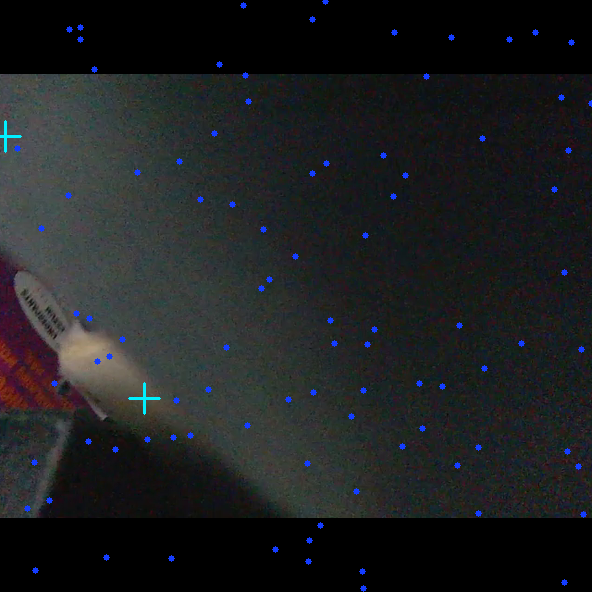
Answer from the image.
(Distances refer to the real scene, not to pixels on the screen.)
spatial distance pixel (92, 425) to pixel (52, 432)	0.003 m.
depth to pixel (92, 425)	0.033 m.
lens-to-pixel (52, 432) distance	0.032 m.
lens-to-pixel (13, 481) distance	0.030 m.
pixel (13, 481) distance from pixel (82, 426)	0.006 m.
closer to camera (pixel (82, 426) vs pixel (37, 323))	Pixel (82, 426).
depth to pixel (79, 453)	0.031 m.
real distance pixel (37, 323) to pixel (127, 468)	0.140 m.
